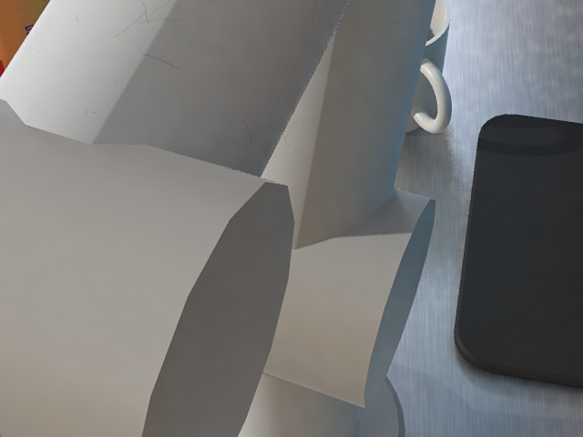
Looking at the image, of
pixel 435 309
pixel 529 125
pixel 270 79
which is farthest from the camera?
pixel 529 125

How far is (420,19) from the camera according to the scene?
0.445 metres

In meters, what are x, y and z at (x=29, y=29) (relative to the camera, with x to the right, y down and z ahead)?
(-0.189, -0.136, 0.807)

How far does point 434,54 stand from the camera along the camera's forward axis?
2.589 ft

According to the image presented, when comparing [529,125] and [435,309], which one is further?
[529,125]

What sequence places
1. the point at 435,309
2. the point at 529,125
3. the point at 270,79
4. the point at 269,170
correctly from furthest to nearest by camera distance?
the point at 529,125, the point at 435,309, the point at 269,170, the point at 270,79

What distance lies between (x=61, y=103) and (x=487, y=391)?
1.592 ft

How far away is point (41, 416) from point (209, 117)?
0.296ft

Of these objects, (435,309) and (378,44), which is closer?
(378,44)

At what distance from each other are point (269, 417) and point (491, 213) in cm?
28.0

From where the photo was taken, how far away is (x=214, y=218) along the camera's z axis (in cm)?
25.5

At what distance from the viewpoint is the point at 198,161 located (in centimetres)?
27.8

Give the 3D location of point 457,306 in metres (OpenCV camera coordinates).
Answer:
(0.110, 0.058, 0.739)

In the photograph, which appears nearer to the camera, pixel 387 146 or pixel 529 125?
pixel 387 146

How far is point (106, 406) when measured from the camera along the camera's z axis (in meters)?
0.243

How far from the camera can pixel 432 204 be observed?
51.5 centimetres

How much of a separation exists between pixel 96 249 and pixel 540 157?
0.608 meters

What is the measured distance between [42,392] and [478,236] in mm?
556

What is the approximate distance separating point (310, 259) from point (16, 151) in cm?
22.3

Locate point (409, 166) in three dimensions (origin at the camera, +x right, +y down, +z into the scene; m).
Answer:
(0.087, -0.038, 0.822)

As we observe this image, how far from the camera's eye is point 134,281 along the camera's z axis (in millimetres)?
245

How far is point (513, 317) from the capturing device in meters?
0.732

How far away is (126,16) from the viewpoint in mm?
294
